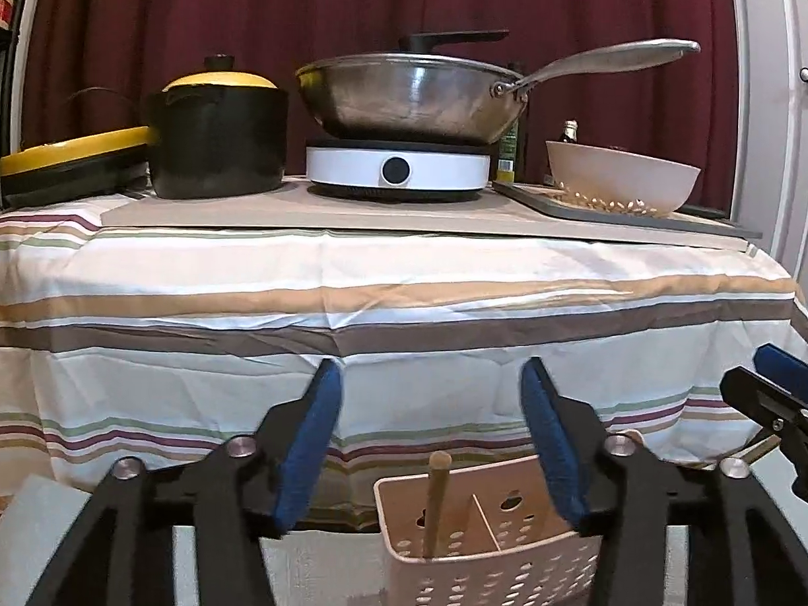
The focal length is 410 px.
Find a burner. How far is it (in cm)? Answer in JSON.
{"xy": [344, 169], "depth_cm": 45.3}
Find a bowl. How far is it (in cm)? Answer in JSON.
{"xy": [605, 175], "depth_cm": 45.9}
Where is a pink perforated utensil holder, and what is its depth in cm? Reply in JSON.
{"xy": [505, 560], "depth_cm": 16.9}
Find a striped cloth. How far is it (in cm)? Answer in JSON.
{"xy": [102, 345], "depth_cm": 32.3}
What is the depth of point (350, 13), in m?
0.737
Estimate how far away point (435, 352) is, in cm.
36.7
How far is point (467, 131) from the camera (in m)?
0.457
